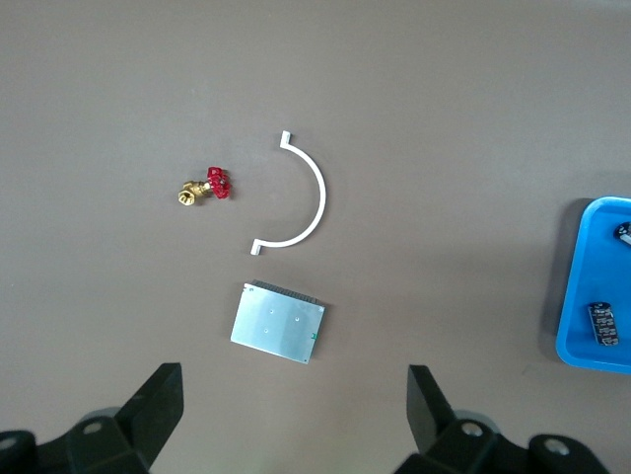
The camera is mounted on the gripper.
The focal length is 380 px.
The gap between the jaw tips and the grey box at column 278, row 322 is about 44 cm.
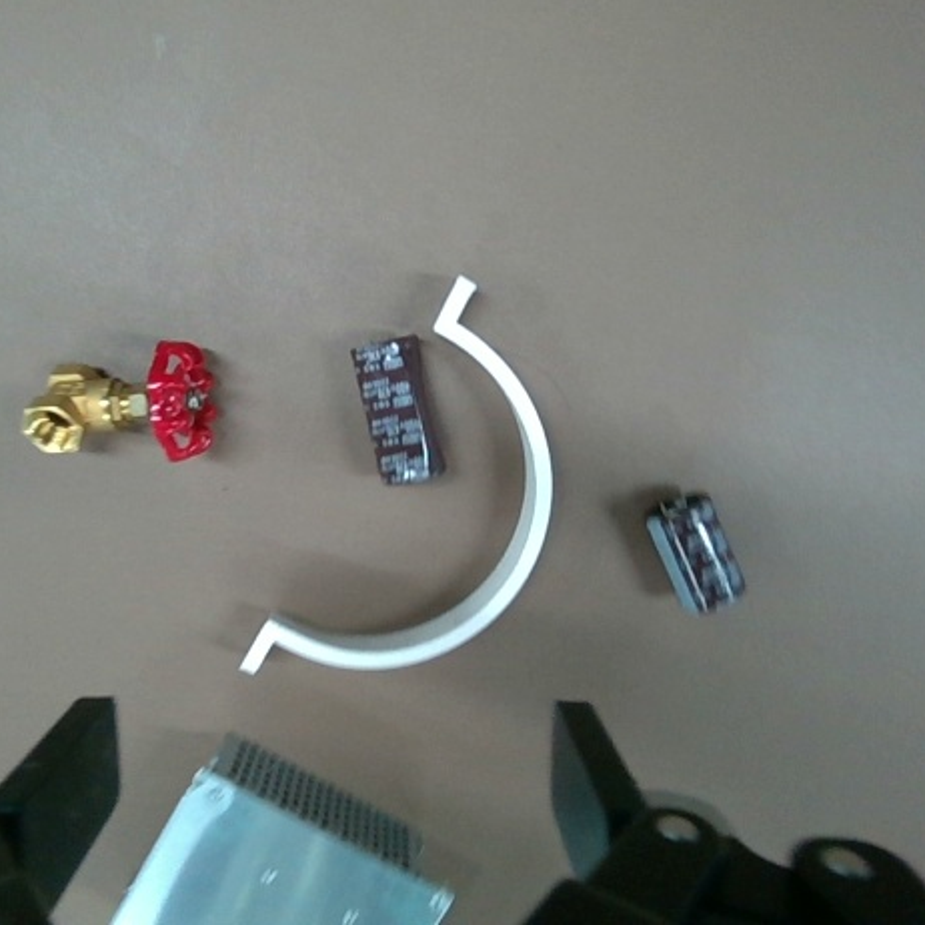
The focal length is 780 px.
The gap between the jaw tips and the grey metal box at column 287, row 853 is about 22 cm.
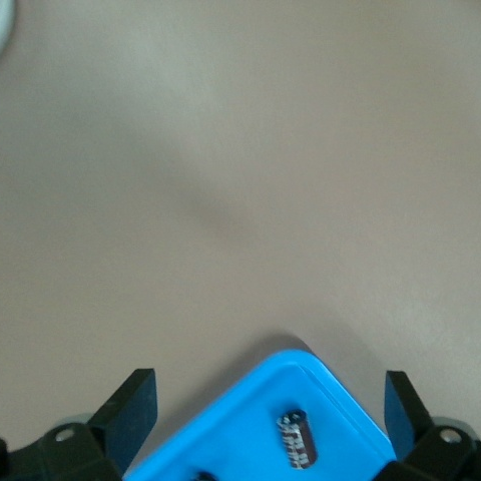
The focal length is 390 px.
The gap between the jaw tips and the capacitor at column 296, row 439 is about 24 cm.
